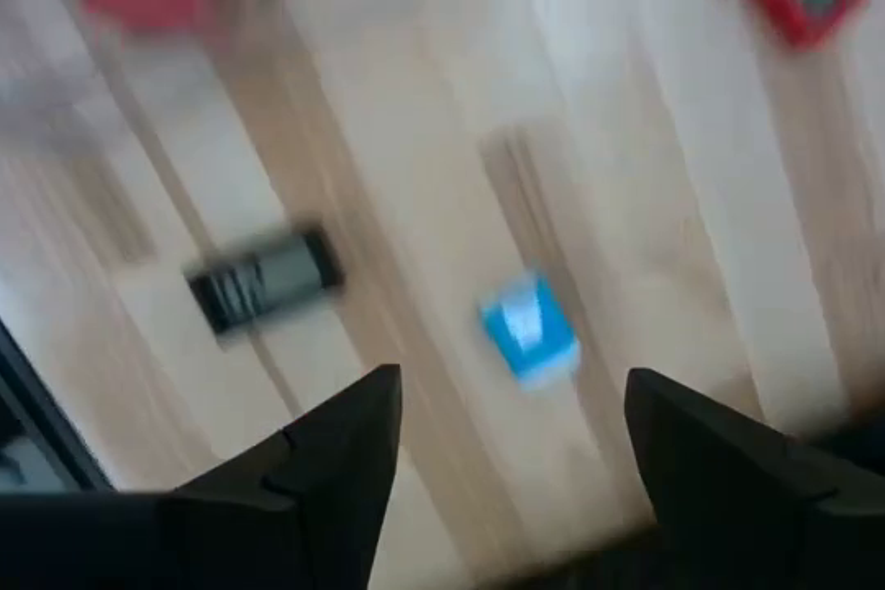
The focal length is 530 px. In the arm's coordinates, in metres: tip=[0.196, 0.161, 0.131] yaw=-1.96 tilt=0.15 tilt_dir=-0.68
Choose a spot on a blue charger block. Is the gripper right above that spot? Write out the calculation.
Blue charger block: at (521, 317)
Going straight down, the gripper lands at: (473, 271)
Offset right in the image ≈ 0.018 m
Offset up in the image ≈ -0.015 m
Image right, in the arm's axes = (cos(yaw), sin(yaw)) = (cos(-1.96), sin(-1.96)) = (-0.379, -0.925)
Image up, in the arm's axes = (-sin(yaw), cos(yaw)) = (0.925, -0.379)
Move = offset right × image right + offset up × image up = 0.018 × (-0.379, -0.925) + (-0.015) × (0.925, -0.379) = (-0.021, -0.011) m
Goal = tip + move = (0.196, 0.161) + (-0.021, -0.011) = (0.175, 0.150) m
Distance to move = √((-0.021)² + (-0.011)²) = 0.024 m
Lined up (within 0.02 m)? 0.024 ≥ 0.02, so no
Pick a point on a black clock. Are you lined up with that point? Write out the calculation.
Black clock: at (281, 272)
Going straight down, the gripper lands at: (473, 271)
Offset right in the image ≈ -0.086 m
Offset up in the image ≈ 0.001 m
Image right, in the arm's axes = (cos(yaw), sin(yaw)) = (cos(-1.96), sin(-1.96)) = (-0.379, -0.925)
Image up, in the arm's axes = (-sin(yaw), cos(yaw)) = (0.925, -0.379)
Move = offset right × image right + offset up × image up = -0.086 × (-0.379, -0.925) + 0.001 × (0.925, -0.379) = (0.034, 0.079) m
Goal = tip + move = (0.196, 0.161) + (0.034, 0.079) = (0.230, 0.240) m
Distance to move = √(0.034² + 0.079²) = 0.086 m
Lined up (within 0.02 m)? 0.086 ≥ 0.02, so no
